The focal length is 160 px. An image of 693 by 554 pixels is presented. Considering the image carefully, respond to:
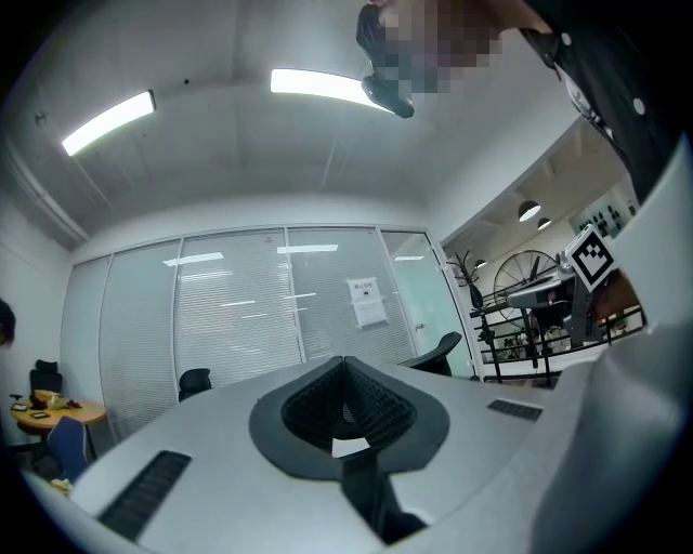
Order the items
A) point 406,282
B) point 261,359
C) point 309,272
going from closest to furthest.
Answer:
1. point 261,359
2. point 309,272
3. point 406,282

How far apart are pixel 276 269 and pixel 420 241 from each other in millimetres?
1903

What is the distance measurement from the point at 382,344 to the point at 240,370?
3.926 feet

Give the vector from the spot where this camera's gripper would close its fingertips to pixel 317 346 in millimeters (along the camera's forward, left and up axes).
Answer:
(1137, 241, -516)

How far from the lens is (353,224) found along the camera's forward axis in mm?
1785

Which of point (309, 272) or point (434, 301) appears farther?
point (434, 301)

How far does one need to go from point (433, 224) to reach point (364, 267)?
5.206 feet

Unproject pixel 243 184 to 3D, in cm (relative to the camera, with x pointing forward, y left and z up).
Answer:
(154.1, 118.4, 105.4)

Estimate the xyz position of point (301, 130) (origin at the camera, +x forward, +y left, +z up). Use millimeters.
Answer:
(1526, 538, 1745)

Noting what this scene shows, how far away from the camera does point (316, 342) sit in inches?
49.44

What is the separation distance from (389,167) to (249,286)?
247.2 centimetres

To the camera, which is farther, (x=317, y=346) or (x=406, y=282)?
(x=406, y=282)

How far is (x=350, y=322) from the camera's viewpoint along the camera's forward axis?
4.621 ft

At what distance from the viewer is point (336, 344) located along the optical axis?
4.262ft

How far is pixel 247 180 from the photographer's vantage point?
5.179 feet

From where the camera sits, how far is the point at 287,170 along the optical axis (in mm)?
1802

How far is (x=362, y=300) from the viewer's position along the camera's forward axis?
152.5 cm

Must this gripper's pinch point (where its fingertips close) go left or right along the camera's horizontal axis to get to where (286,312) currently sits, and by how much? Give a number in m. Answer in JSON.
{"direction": "left", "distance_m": 0.498}

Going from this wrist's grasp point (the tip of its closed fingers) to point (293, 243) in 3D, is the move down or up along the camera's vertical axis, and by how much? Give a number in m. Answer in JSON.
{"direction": "up", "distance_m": 0.364}

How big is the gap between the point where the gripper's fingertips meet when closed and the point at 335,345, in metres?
1.299

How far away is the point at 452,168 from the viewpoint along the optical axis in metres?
1.896

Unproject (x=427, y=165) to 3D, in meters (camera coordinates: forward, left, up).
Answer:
(2.207, -1.312, 1.824)

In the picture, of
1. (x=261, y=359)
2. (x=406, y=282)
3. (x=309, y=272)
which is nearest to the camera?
(x=261, y=359)

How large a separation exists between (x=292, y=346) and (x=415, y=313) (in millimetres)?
1326

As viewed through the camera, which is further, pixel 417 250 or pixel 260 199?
pixel 417 250

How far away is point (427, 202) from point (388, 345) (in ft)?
7.740

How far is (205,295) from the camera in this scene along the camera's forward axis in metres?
1.075
